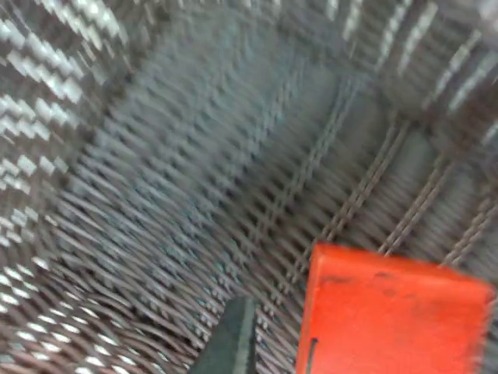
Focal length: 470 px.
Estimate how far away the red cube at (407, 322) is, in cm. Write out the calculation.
Actual size ≈ 5.2 cm
Opposite edges: (304, 307), (485, 334)
Size in the image = √((485 − 304)² + (334 − 307)²) = 183 px
Distance from the camera = focal length × actual size ÷ size in the image = 470 × 5.2 ÷ 183 = 13.4 cm
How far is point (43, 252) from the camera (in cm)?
19.7
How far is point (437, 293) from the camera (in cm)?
14.0
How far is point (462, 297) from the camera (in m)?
0.139
